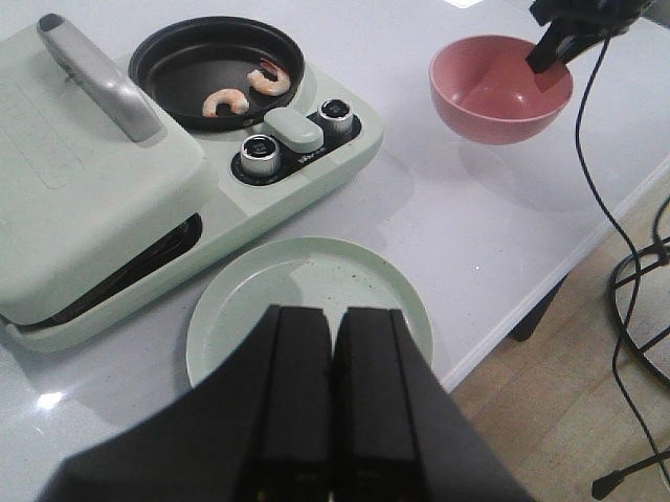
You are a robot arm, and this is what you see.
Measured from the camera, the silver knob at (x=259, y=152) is 42.6 cm away.
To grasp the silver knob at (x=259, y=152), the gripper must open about 3.2 cm.
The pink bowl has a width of 13.2 cm.
